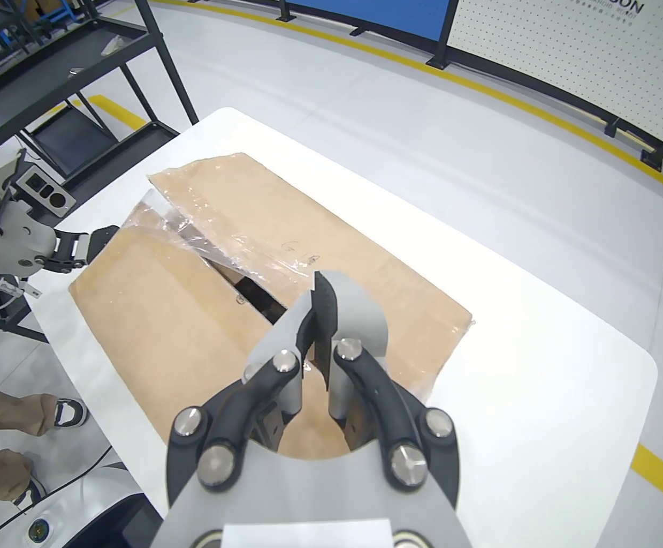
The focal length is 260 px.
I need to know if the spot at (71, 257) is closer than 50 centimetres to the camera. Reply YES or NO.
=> YES
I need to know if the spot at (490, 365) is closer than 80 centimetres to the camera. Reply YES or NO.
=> YES
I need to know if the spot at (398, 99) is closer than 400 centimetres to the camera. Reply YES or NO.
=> YES
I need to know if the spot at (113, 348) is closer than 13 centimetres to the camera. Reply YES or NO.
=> NO
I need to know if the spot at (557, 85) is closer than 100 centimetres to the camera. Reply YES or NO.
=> NO
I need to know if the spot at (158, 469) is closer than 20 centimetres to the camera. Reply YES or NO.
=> NO
